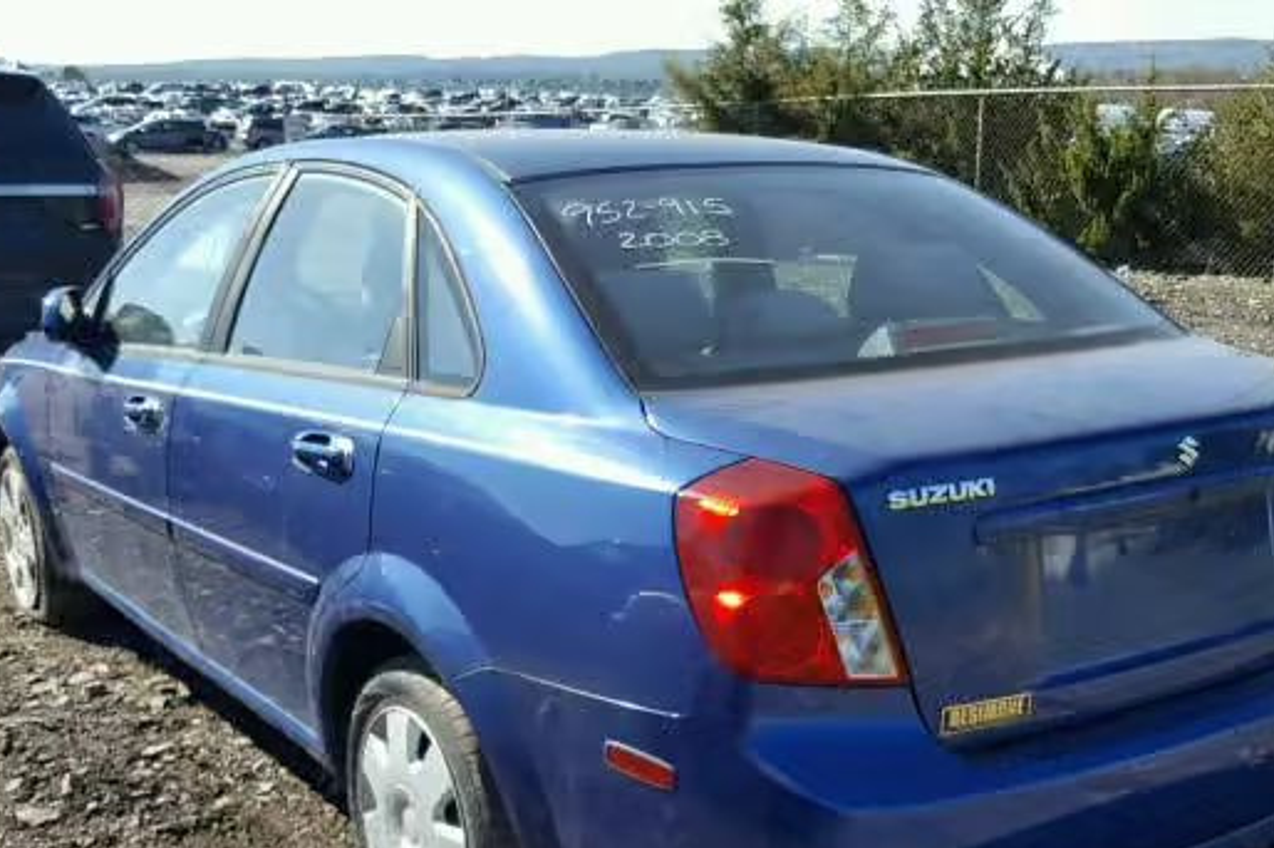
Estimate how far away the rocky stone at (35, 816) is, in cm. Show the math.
Edge pixels: (14, 816), (61, 816)
Real span ≈ 11.8 cm
Apparent span = 61 - 14 = 47 px
Focal length ≈ 1730 px
Distance from the camera = focal length * real span / apparent span = 1730 * 11.8 / 47 = 434.3 cm
